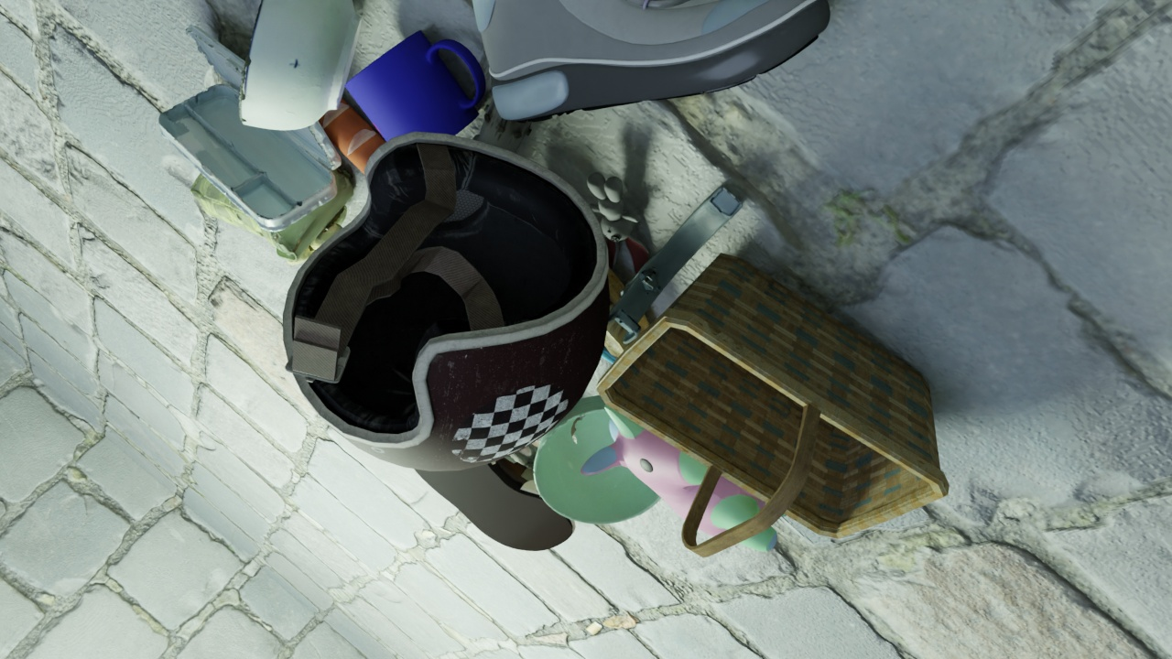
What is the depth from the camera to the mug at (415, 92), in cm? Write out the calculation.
Edge pixels: (375, 129), (474, 55)
Physical size across the view ~ 10.4 cm
Size in the image = sqrt((474 - 375)**2 + (129 - 55)**2) = 124 px
Focal length ~ 840 px
Distance = focal length * physical size / size in the image = 840 * 10.4 / 124 = 70.5 cm
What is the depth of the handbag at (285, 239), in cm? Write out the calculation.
Edge pixels: (193, 197), (356, 186)
Physical size across the view ~ 18.3 cm
Size in the image = sqrt((356 - 193)**2 + (197 - 186)**2) = 163 px
Distance = focal length * physical size / size in the image = 840 * 18.3 / 163 = 94.3 cm
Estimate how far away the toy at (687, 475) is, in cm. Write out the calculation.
Edge pixels: (591, 454), (776, 542)
Physical size across the view ~ 19.9 cm
Size in the image = sqrt((776 - 591)**2 + (542 - 454)**2) = 205 px
Distance = focal length * physical size / size in the image = 840 * 19.9 / 205 = 81.5 cm
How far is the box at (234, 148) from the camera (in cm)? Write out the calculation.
Edge pixels: (189, 32), (340, 158)
Physical size across the view ~ 19.8 cm
Size in the image = sqrt((340 - 189)**2 + (158 - 32)**2) = 197 px
Distance = focal length * physical size / size in the image = 840 * 19.8 / 197 = 84.4 cm
